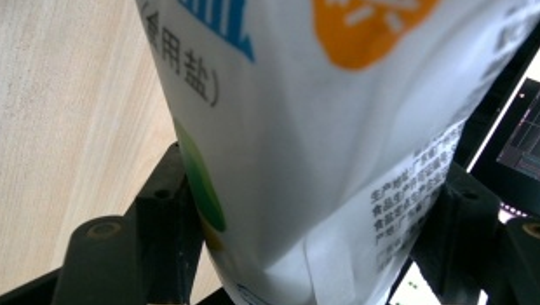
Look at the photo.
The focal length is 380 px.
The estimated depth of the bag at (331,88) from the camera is 50 millimeters.
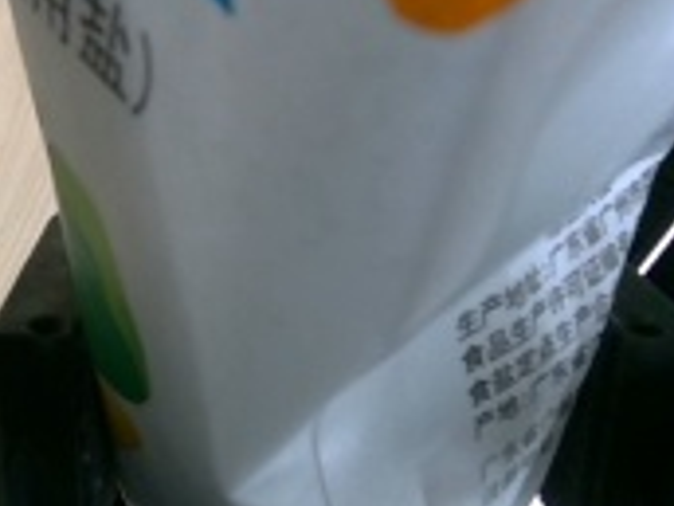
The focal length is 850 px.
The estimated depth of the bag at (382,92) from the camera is 53 millimeters.
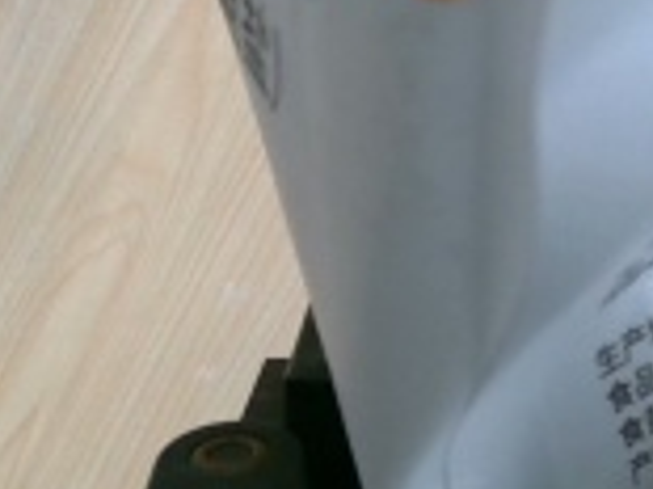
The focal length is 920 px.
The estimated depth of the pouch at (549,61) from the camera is 49 millimeters.
